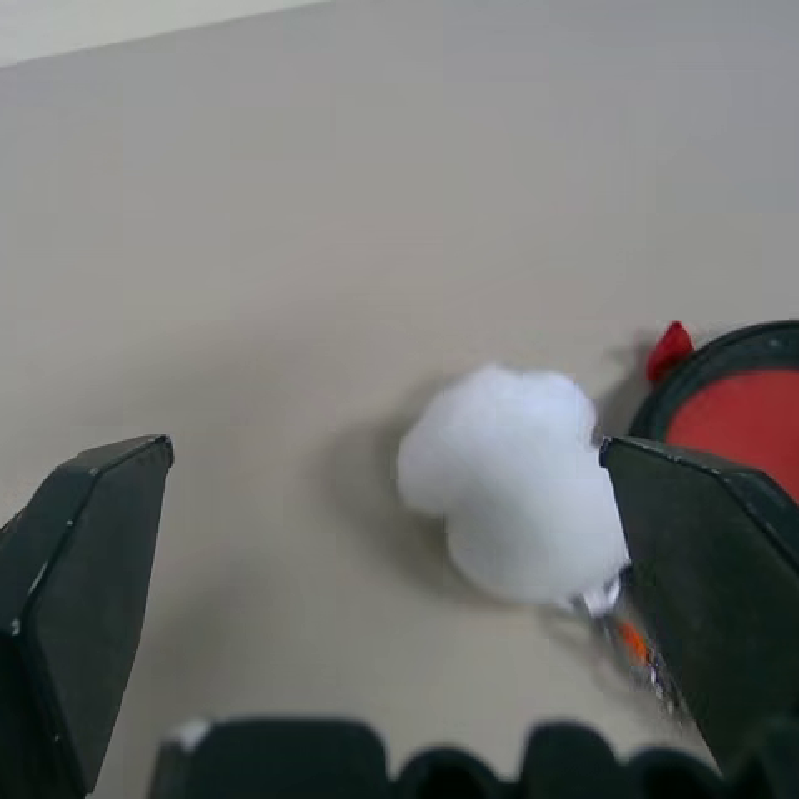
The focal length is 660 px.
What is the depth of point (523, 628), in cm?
17.3
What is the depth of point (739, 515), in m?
0.071
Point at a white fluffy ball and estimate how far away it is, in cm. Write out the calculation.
Location: (511, 475)
Endpoints: (478, 370), (531, 604)
Apparent size = √((531 − 478)² + (604 − 370)²) = 240 px
Actual size ≈ 6.7 cm
Depth = focal length × actual size ÷ apparent size = 660 × 6.7 ÷ 240 = 18.4 cm
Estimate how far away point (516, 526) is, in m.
0.172
